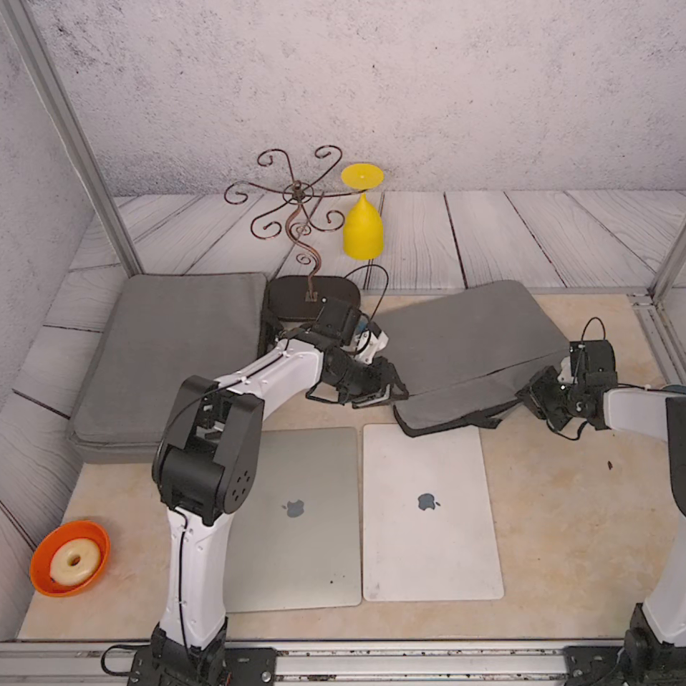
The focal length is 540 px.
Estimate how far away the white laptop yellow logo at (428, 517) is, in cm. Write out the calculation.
Real size: about 21.5 cm
Edge pixels: (363, 517), (494, 517)
Size in the image = 494 - 363 = 131 px
Distance from the camera = focal length * real size / size in the image = 540 * 21.5 / 131 = 88.6 cm
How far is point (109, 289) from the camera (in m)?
1.122
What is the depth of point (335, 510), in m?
0.892
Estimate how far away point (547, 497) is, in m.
0.924
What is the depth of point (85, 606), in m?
0.814
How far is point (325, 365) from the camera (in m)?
0.744
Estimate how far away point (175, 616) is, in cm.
62.6
